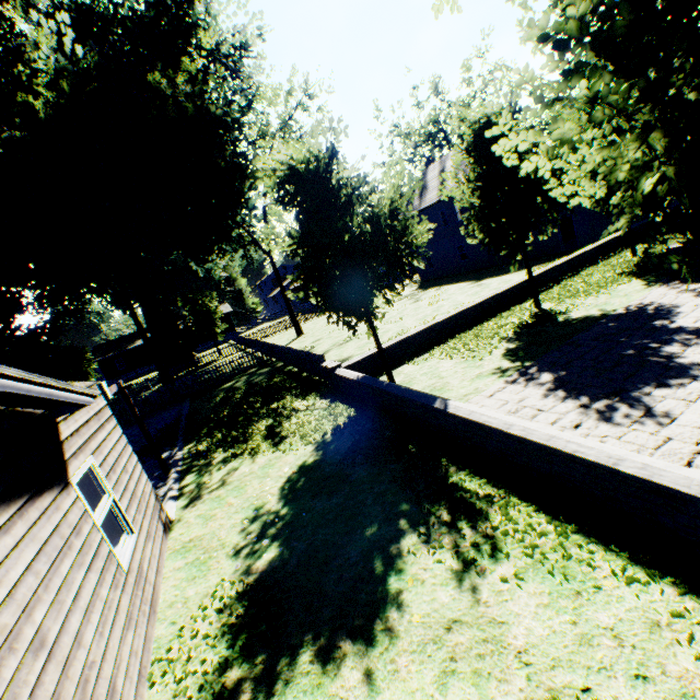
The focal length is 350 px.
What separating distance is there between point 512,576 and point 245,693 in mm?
3248

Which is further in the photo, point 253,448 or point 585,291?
point 585,291

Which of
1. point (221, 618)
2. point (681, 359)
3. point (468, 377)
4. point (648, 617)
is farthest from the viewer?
point (468, 377)

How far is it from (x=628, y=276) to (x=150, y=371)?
59131 millimetres

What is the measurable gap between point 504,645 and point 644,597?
143 centimetres

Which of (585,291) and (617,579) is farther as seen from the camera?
(585,291)

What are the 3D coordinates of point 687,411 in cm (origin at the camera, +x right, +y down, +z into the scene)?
(532, 98, 552)

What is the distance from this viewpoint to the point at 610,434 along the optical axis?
564 cm

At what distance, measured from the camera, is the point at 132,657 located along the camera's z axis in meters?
4.32

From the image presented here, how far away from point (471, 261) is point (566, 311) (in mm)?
21252

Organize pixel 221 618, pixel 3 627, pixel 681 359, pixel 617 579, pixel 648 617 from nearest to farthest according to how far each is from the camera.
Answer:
pixel 3 627 → pixel 648 617 → pixel 617 579 → pixel 221 618 → pixel 681 359

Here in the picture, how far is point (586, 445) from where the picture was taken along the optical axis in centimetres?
439

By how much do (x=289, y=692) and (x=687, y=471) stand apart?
4.71 metres

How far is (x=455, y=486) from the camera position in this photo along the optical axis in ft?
19.0

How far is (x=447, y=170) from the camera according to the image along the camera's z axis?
110 feet

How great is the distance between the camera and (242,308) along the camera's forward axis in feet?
220

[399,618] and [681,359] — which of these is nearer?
[399,618]

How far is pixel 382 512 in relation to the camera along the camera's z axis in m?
5.83

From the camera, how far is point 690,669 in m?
2.81

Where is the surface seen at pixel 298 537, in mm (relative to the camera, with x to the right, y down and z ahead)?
(-888, 3205, 5980)

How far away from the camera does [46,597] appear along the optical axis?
11.2ft

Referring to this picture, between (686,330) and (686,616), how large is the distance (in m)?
7.22

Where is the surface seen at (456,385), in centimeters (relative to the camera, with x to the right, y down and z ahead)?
(291, 97, 954)
